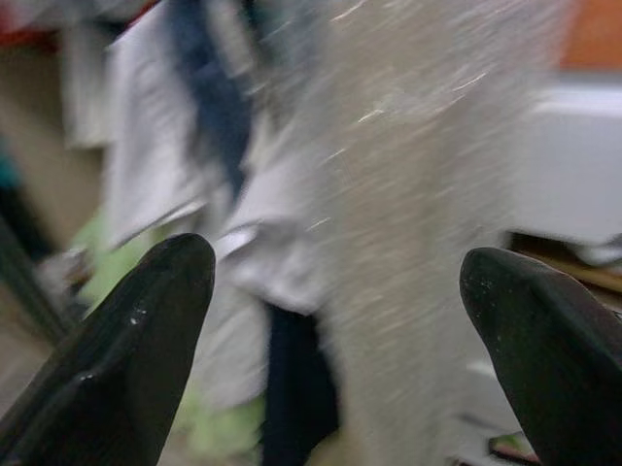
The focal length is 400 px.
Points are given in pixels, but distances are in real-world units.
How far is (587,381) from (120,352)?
70 mm

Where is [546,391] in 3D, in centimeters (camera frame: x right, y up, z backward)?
(4.1, -2.8, -6.9)

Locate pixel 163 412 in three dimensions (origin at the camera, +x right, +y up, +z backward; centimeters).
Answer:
(-2.8, -3.4, -7.5)

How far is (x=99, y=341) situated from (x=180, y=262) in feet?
0.078

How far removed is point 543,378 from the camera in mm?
69

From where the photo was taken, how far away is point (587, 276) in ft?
1.377

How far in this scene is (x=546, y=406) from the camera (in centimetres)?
6.9

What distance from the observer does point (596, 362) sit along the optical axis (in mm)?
58

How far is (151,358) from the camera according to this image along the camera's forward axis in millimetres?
67

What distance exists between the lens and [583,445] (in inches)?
2.42

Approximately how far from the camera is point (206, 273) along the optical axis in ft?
0.321

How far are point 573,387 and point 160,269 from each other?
74 mm

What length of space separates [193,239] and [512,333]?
7.4 cm

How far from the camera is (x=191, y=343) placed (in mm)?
90

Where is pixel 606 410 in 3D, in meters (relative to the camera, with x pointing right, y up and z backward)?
(0.043, -0.026, -0.057)

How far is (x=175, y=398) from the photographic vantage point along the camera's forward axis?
82mm
